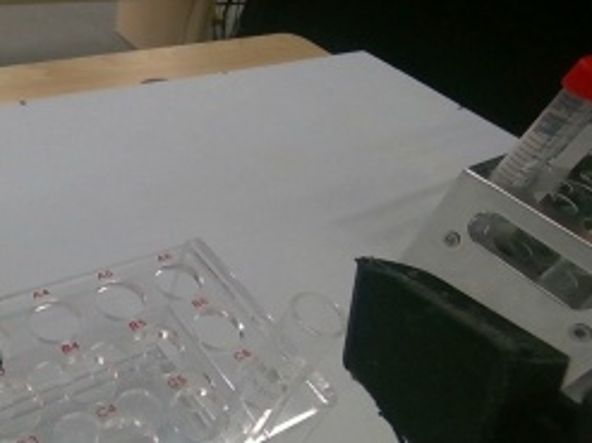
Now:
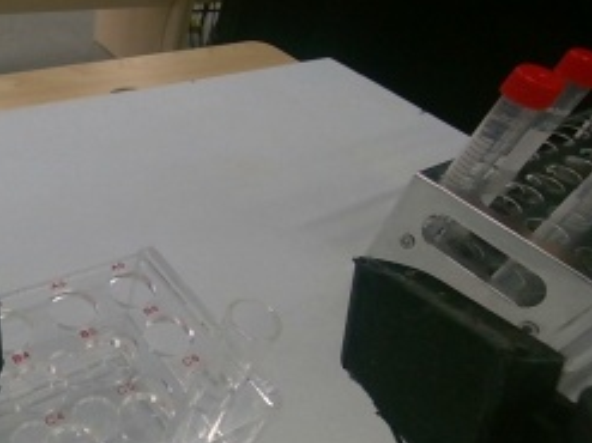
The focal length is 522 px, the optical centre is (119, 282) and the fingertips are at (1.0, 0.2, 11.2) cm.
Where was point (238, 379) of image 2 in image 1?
[291, 375]
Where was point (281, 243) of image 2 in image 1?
[319, 238]
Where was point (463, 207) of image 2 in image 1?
[515, 204]
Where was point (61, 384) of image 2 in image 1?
[103, 375]
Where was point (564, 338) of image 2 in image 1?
out of view
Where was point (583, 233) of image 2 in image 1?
out of view
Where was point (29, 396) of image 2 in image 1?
[75, 386]
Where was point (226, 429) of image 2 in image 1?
[276, 426]
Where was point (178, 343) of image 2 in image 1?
[228, 337]
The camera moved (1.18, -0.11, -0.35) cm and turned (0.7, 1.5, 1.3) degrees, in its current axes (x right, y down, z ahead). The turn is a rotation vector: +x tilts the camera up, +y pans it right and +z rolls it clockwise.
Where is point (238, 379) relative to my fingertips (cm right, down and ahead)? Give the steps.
In image 1: (291, 375)
Lens distortion: small
Corrected for the turn = (291, 375) rotated by (-0.7, -1.5, -1.3) degrees = (278, 377)
Parallax in x = 278 - 238 = 40 px
Pixels from centre = 278 - 119 = 159 px
Depth = (focal length * move right - pixels from centre * move ahead) / parallax = (522 * 1.18 - 159 * (-0.35)) / 40 = (615.96 - (-55.65)) / 40 = 671.61 / 40 = 16.8 cm
Right of the camera = (x - centre x) * depth / focal length = (238 - 119) * 16.8 / 522 = 3.8 cm
Down from the camera = (y - centre y) * depth / focal length = (379 - 282) * 16.8 / 522 = 3.1 cm
From the fingertips = (right, down, depth) - fingertips = (3.8, 3.1, 16.8) - (1.0, 0.2, 11.2) = (2.8, 2.9, 5.6) cm
Between the fingers? no
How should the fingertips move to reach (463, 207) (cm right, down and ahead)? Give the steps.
In image 1: (515, 204)
Lens distortion: small
Corrected for the turn = (515, 204) rotated by (-0.7, -1.5, -1.3) degrees = (491, 203)
Parallax in x = 491 - 463 = 28 px
Pixels from centre = 491 - 119 = 372 px
Depth = (focal length * move right - pixels from centre * move ahead) / parallax = (522 * 1.18 - 372 * (-0.35)) / 28 = (615.96 - (-130.2)) / 28 = 746.16 / 28 = 26.6 cm
Right of the camera: about 17.7 cm
Down from the camera: about -3.9 cm
From the fingertips = (right, down, depth) - fingertips = (17.7, -3.9, 26.6) - (1.0, 0.2, 11.2) = (16.7, -4.1, 15.4) cm
Between the fingers? no
